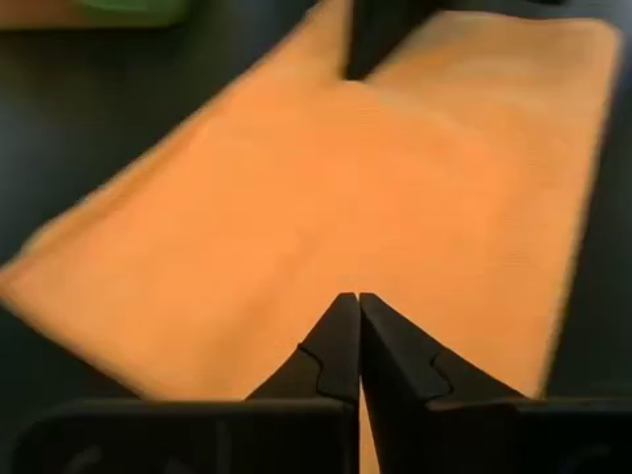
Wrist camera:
What's the camera depth reading for the spot at pixel (187,299)? Report lengths in inches. Digits only.
6.6
How far into the scene is the spot at pixel (605,285), counting from the camera? Report lengths in inches. Digits only.
6.5
Give me the depth of the spot at pixel (178,373). Report lengths in inches. Digits only.
5.9
Based on this photo, what's the distance between the spot at pixel (178,373) and the spot at pixel (263,167)? Report lengths in inches. Digits only.
4.1
